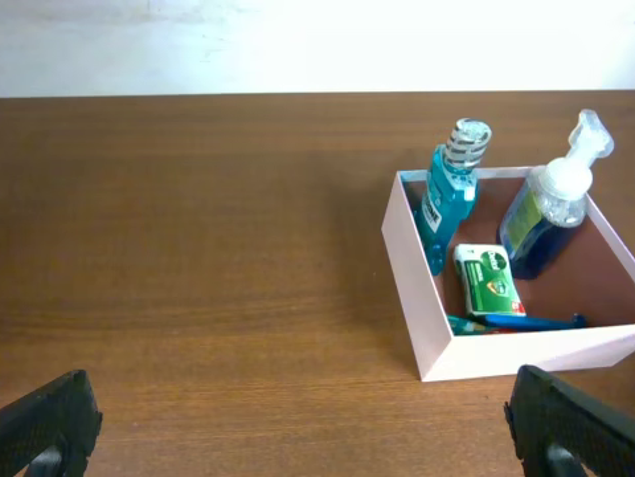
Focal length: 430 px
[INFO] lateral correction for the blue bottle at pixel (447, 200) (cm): right: 12.6
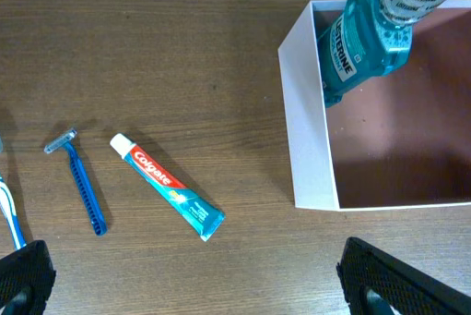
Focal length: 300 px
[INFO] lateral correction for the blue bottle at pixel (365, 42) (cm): right: 13.2
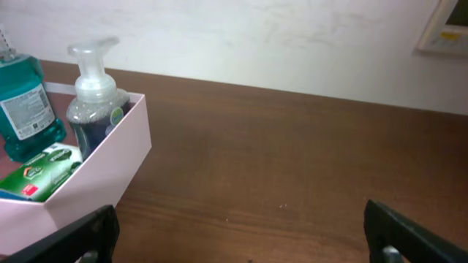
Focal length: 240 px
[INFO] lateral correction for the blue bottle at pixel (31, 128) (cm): left: 26.5
